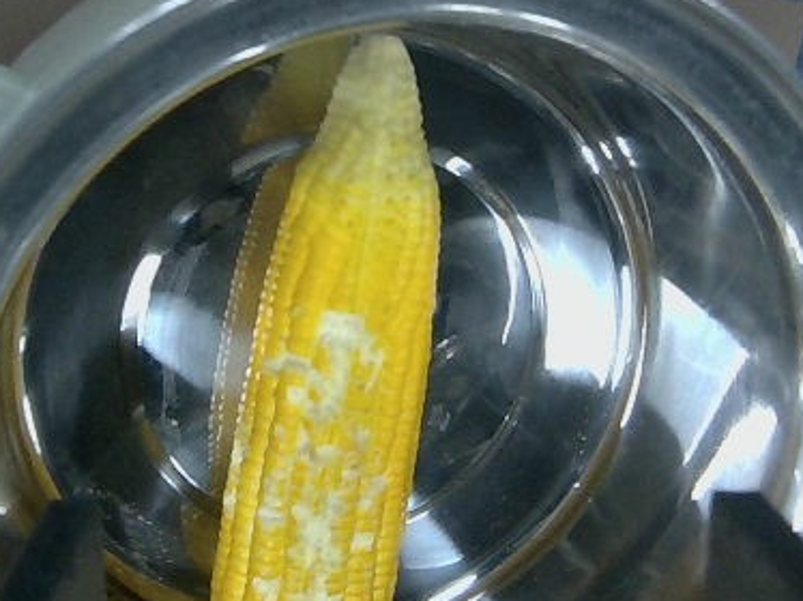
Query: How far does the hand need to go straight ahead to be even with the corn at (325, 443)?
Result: 0.091 metres
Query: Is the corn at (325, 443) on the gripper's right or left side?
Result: Left
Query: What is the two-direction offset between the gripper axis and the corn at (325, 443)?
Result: 0.012 metres left, 0.024 metres down
